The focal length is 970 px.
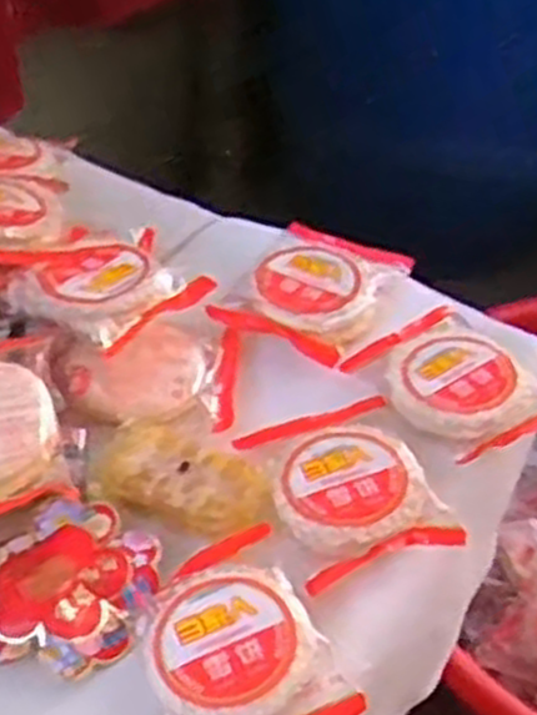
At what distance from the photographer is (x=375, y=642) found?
45.4cm

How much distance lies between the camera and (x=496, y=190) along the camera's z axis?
5.029 ft

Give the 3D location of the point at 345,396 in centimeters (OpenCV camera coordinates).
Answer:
(4.4, 2.3, 54.9)

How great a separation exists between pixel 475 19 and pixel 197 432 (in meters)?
1.033

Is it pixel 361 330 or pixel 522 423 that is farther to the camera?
pixel 361 330

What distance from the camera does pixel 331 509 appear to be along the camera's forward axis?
48.2cm

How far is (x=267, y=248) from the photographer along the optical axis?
627mm

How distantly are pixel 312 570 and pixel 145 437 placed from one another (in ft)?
0.373

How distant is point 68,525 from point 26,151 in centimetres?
32.1

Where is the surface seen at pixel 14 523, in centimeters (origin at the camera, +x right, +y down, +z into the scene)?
(-12.9, 8.6, 49.9)

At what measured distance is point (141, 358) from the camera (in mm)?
557

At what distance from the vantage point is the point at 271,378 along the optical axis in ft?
1.831

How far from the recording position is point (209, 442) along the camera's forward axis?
532mm

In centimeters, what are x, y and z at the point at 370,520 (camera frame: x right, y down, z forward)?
(5.1, 8.2, 47.7)

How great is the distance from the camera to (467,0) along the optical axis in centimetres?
137.4

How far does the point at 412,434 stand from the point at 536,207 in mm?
1064

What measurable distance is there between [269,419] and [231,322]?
0.077m

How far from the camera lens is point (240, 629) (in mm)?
432

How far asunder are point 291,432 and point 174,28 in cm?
104.0
